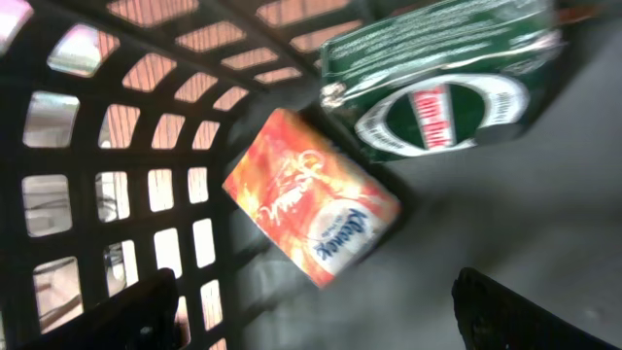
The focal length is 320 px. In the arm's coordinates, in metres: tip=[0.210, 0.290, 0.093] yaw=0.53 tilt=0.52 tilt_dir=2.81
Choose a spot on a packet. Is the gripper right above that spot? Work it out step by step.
Packet: at (323, 209)
Where the gripper would land: (348, 244)
Error right in the image ≈ -0.012 m
Error up in the image ≈ 0.015 m
Image right, in the arm's axes = (cos(yaw), sin(yaw)) = (cos(0.53), sin(0.53)) = (0.863, 0.506)
Image up, in the arm's axes = (-sin(yaw), cos(yaw)) = (-0.506, 0.863)
Move = error right * image right + error up * image up = -0.012 * (0.863, 0.506) + 0.015 * (-0.506, 0.863) = (-0.018, 0.007) m
New position = tip + move = (0.210, 0.290) + (-0.018, 0.007) = (0.192, 0.297) m
Distance to move = sqrt((-0.018)^2 + 0.007^2) = 0.019 m
Lined up (within 0.02 m)? 0.019 < 0.02, so yes
